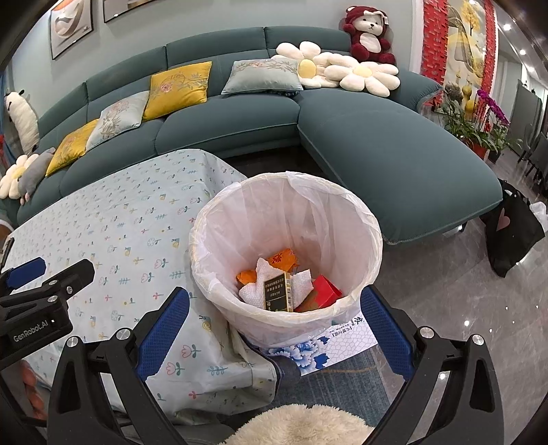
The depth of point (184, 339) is 20.0 centimetres.
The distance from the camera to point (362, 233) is 28.2 centimetres.
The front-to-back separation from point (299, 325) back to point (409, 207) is 24.3 centimetres.
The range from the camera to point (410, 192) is 44.2 centimetres.
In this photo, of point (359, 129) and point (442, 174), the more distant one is point (359, 129).
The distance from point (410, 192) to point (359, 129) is 30.9 centimetres.
